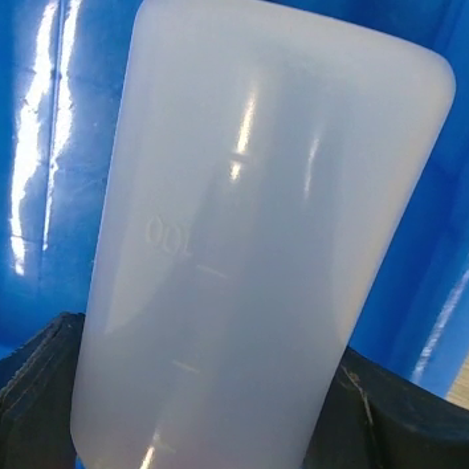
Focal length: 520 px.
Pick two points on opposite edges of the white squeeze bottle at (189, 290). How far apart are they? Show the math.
Physical size ≈ 5.5 cm
Endpoints: (92, 271), (354, 323)
Apparent size = √((354 - 92)² + (323 - 271)²) = 267 px
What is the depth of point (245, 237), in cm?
9.2
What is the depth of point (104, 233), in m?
0.106
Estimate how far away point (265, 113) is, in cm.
8.5
